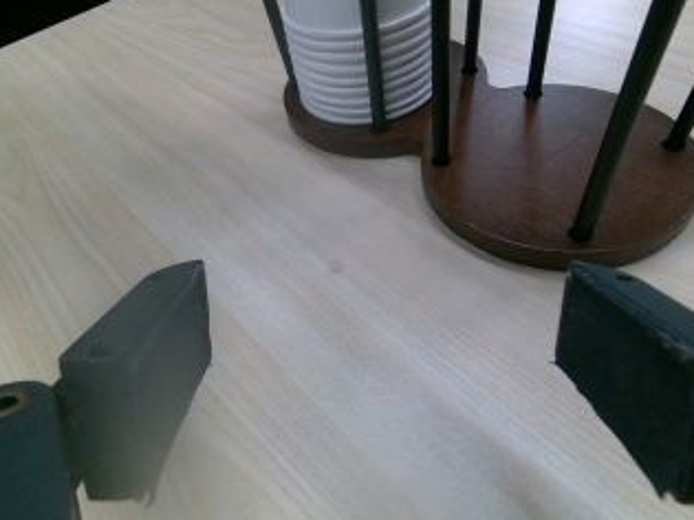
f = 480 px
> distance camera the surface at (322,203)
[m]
0.213
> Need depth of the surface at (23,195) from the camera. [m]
0.252
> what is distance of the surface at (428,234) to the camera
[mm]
192
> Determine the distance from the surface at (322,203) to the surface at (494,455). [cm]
12.3
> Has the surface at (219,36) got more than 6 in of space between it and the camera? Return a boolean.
True
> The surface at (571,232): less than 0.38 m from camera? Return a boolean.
True
